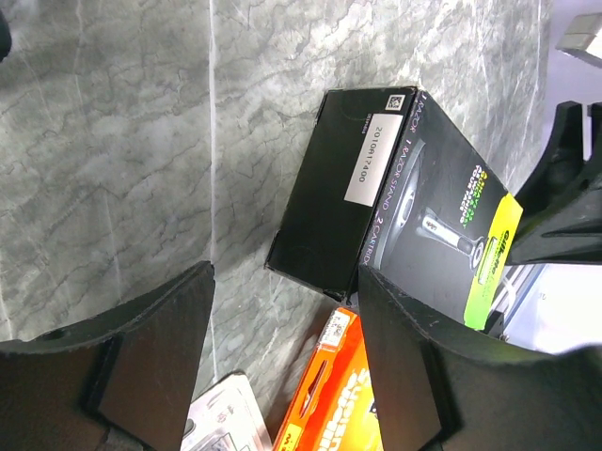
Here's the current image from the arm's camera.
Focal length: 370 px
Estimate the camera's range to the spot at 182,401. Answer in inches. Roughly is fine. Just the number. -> 4
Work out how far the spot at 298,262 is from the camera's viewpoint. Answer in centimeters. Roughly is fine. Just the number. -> 17
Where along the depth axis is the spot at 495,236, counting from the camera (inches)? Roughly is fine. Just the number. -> 10
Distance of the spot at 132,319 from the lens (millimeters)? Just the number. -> 86
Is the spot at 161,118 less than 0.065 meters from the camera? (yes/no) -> No.
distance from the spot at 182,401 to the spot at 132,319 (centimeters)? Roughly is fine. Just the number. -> 4
